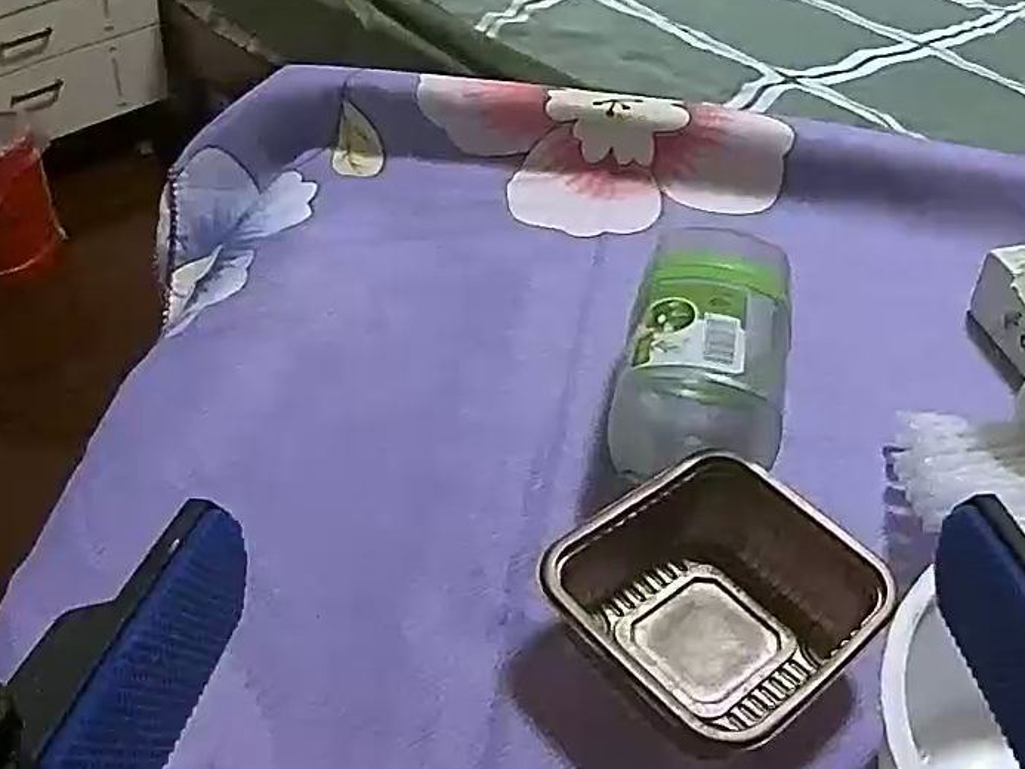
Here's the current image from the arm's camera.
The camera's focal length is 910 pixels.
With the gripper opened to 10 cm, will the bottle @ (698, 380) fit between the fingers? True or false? true
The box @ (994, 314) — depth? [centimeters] ~33.0 cm
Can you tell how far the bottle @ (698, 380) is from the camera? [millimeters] ~240 mm
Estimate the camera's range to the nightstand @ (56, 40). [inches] ~59.6 in
